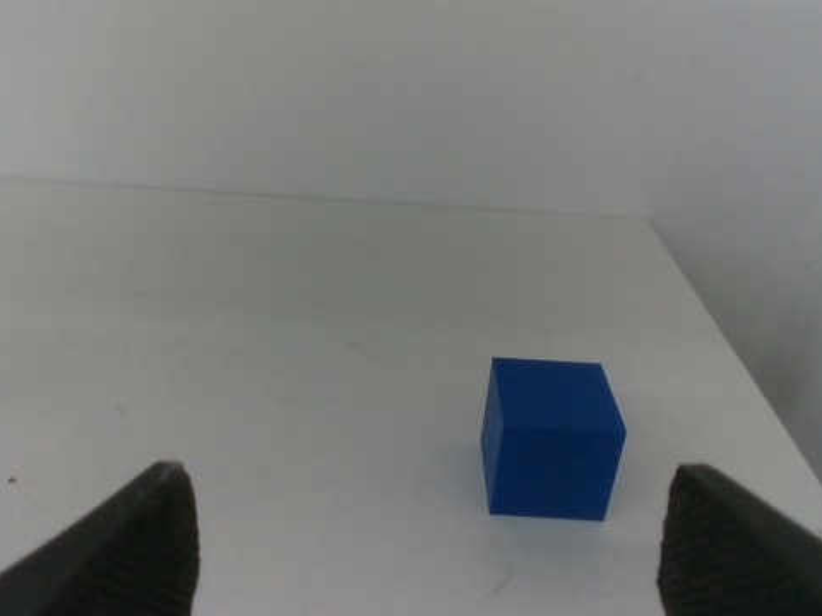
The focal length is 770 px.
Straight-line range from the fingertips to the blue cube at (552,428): 20.6 centimetres.
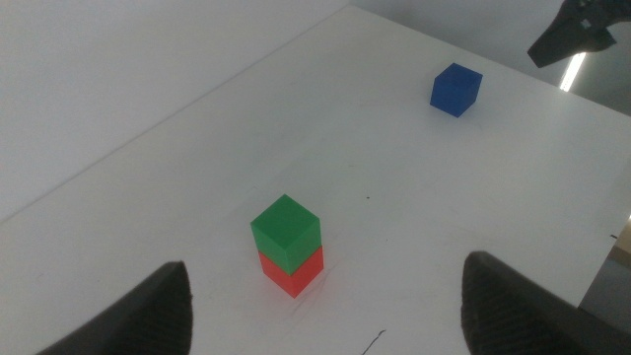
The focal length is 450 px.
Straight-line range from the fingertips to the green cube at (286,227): 32.9 centimetres.
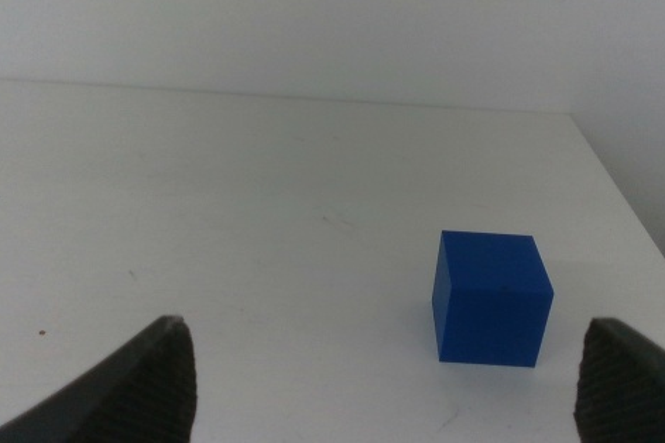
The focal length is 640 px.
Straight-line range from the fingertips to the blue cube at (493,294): 20.6 centimetres.
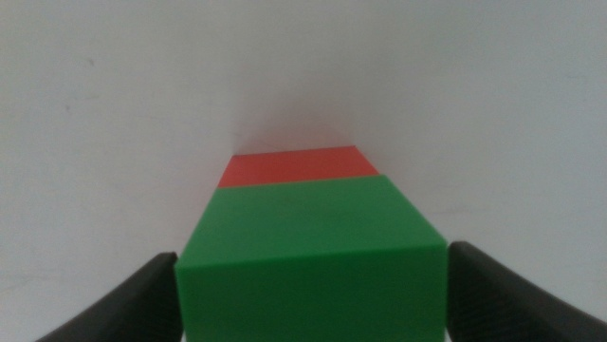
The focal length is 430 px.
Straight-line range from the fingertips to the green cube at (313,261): 3.5 centimetres.
